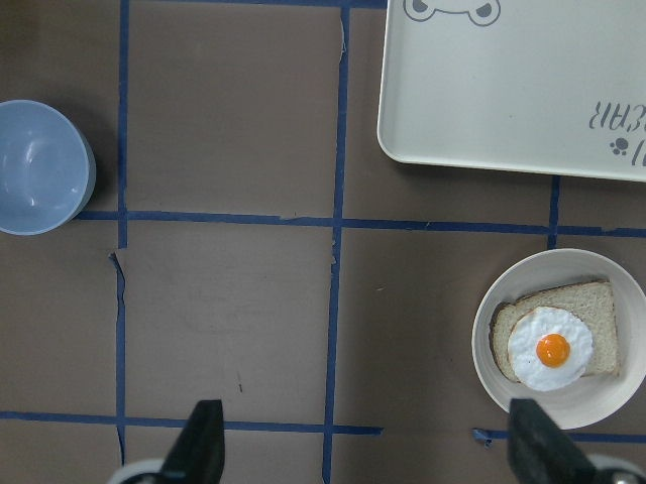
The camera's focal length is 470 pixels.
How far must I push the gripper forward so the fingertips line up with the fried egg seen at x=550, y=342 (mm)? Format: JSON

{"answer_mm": 331}

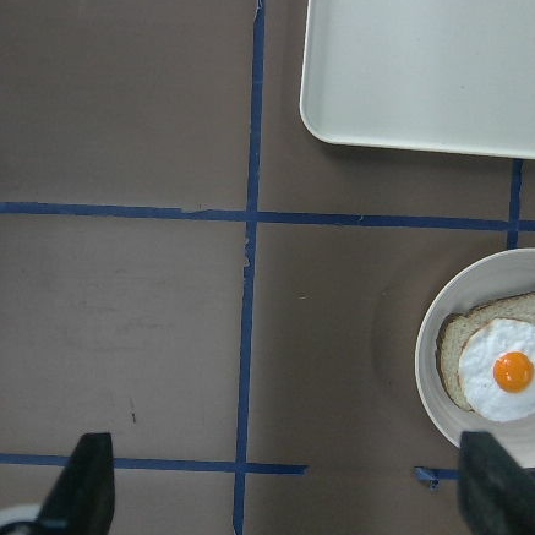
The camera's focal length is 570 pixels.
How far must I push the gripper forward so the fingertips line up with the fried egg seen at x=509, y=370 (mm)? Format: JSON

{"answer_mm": 330}

